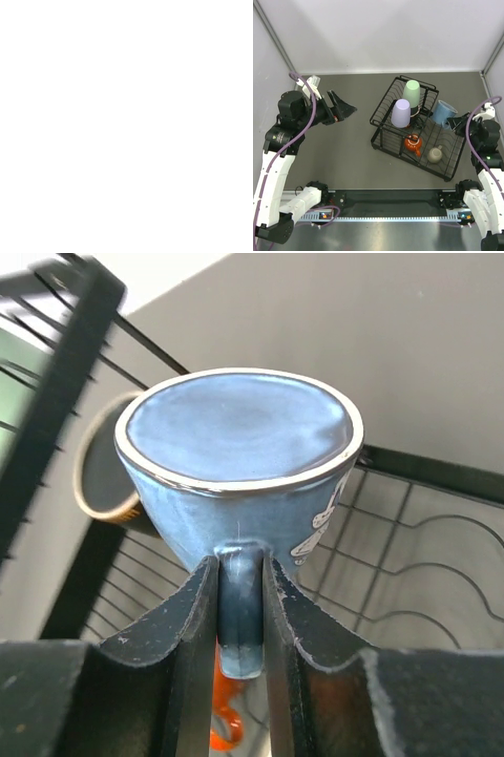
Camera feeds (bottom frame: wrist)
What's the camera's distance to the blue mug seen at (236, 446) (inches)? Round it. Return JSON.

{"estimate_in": 6}

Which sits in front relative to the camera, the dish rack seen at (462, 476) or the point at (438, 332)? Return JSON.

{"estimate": "dish rack seen at (462, 476)"}

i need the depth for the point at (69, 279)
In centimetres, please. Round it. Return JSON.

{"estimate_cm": 19}

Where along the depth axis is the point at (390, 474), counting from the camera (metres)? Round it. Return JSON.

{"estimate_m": 0.30}

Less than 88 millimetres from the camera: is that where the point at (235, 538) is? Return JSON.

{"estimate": false}

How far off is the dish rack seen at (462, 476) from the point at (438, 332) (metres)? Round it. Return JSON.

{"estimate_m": 0.15}

